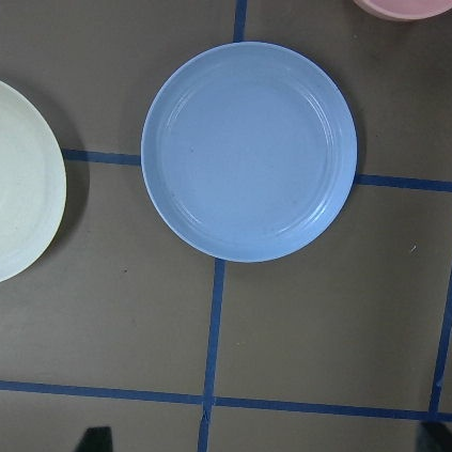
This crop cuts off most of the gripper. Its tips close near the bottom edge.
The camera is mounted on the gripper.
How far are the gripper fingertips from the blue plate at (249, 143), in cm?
My estimate: 36.0 centimeters.
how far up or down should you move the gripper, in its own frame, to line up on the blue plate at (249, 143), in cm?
Shift 13.0 centimeters up.
